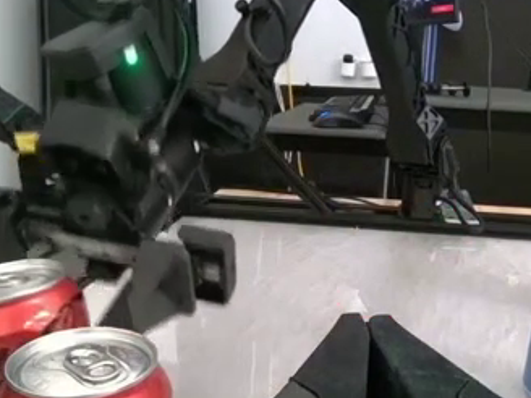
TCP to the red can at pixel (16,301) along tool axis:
13.4 cm
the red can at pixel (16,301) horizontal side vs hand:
Left
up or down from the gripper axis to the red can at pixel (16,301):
Down
